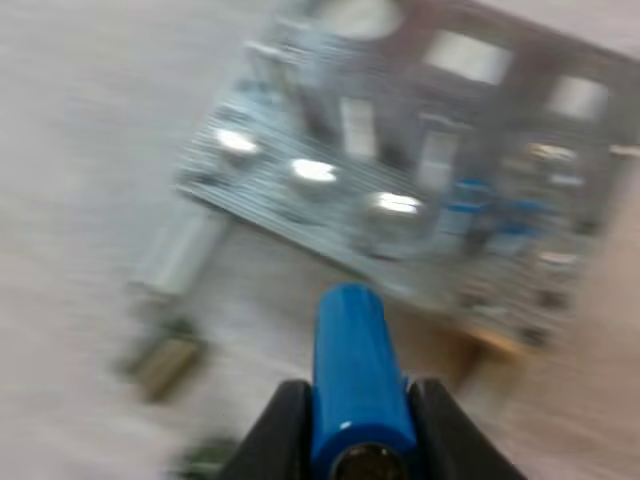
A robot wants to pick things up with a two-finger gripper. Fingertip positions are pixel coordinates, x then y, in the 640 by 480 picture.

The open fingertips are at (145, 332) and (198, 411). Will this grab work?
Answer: Yes

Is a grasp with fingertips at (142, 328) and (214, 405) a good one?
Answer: Yes

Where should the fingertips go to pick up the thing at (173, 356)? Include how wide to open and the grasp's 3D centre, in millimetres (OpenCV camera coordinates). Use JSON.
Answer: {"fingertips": [[155, 332], [209, 393]], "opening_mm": 55, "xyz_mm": [-94, 73, 397]}

